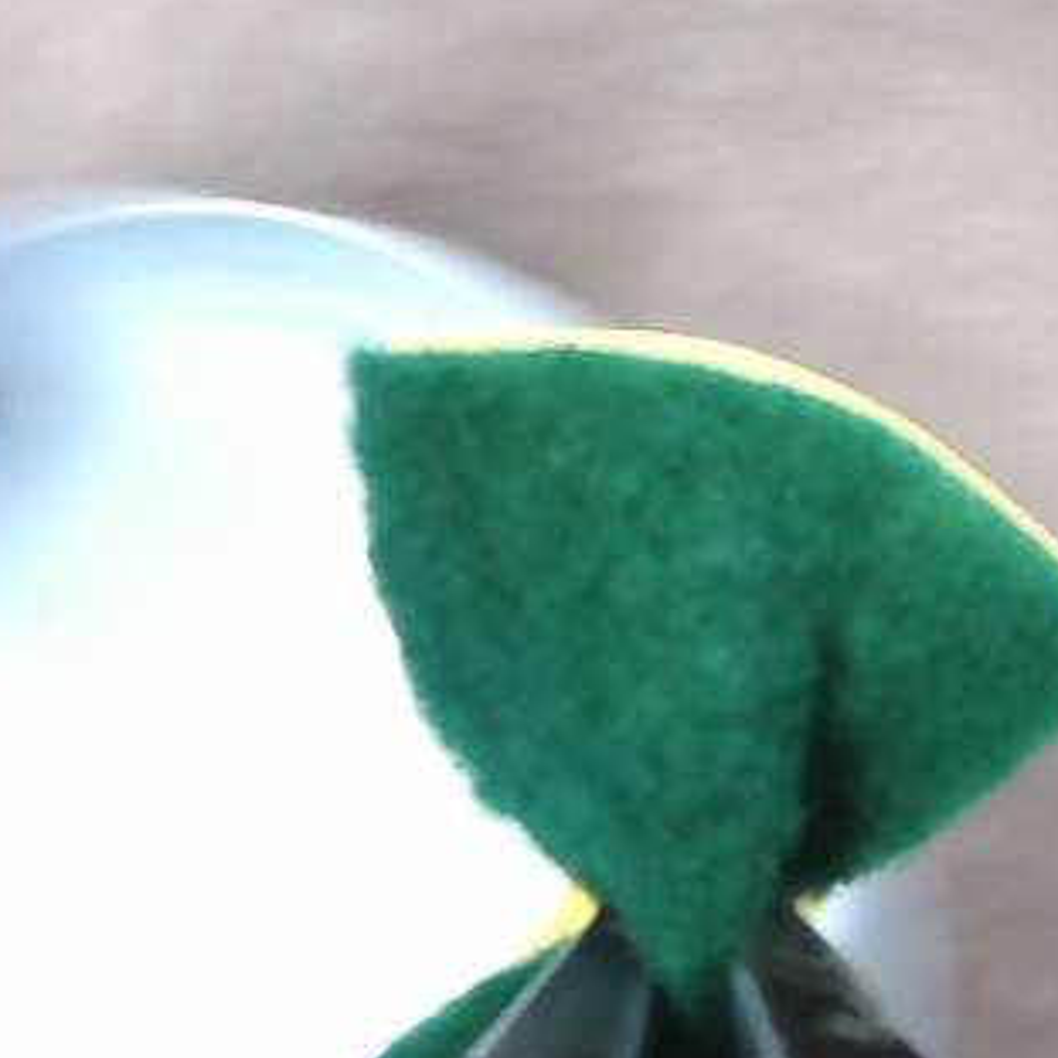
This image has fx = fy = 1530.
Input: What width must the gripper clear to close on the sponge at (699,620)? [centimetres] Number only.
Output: 5.6
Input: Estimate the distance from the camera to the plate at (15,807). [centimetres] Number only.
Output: 27.2
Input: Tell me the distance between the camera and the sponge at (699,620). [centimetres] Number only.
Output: 11.8
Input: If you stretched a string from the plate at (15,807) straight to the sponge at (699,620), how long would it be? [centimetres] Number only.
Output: 19.8
